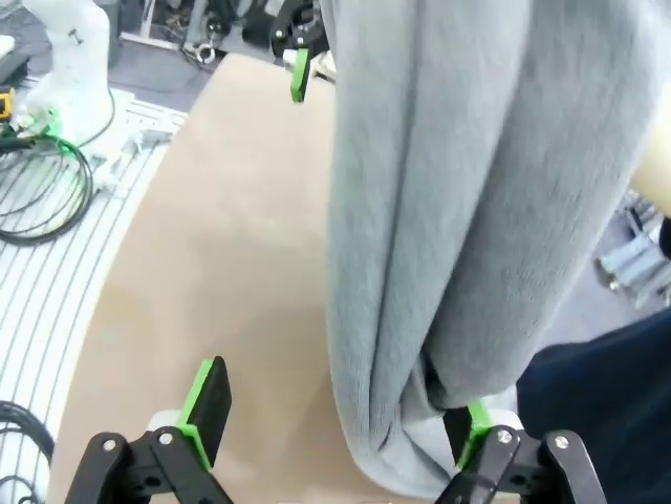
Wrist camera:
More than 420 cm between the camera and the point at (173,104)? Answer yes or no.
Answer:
No.
